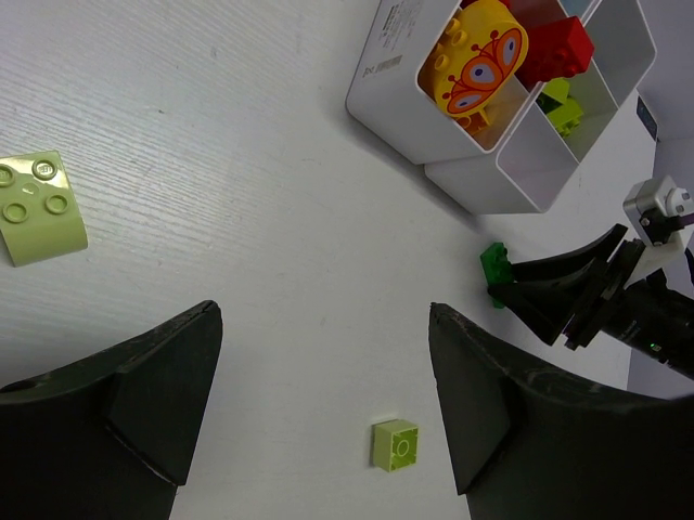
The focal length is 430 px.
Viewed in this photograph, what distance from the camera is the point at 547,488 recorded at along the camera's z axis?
0.218ft

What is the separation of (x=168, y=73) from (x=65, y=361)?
16.6cm

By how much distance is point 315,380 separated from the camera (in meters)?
0.310

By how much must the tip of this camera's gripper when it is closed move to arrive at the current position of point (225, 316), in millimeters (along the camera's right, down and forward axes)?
(-66, 16, 117)

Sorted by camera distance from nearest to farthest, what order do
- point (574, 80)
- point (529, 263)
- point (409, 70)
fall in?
point (409, 70) → point (574, 80) → point (529, 263)

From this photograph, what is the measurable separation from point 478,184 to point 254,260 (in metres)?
0.199

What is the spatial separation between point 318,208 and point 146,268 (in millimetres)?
124

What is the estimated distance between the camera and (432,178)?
1.222ft

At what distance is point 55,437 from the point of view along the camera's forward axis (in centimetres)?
6.4

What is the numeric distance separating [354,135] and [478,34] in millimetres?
114

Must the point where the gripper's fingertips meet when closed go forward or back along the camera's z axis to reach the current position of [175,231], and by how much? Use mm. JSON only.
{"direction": "forward", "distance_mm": 96}

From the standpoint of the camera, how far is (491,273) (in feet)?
1.419

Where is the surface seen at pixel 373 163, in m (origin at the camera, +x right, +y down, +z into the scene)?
(0.028, -0.081, 0.340)

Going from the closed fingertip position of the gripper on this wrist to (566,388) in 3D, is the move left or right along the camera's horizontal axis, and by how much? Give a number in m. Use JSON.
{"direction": "right", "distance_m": 0.045}

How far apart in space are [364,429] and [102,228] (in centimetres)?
24.2

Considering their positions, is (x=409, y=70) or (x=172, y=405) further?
(x=409, y=70)

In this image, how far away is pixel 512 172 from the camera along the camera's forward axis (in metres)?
0.409

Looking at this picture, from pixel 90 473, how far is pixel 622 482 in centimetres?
8.1

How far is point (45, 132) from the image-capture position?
206 mm

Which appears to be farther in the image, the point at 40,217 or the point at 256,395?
the point at 256,395

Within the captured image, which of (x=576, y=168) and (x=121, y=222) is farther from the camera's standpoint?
(x=576, y=168)

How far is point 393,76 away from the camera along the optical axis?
0.278 meters

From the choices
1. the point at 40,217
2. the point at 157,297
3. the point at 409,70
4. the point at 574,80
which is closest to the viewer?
the point at 40,217

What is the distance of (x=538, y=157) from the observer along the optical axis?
0.372 metres

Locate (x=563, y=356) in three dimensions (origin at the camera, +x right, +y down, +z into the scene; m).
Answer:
(0.295, 0.122, 0.555)

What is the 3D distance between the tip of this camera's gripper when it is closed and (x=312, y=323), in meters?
0.161

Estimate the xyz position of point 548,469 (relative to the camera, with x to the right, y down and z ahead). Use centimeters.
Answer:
(3.2, 3.1, 6.4)
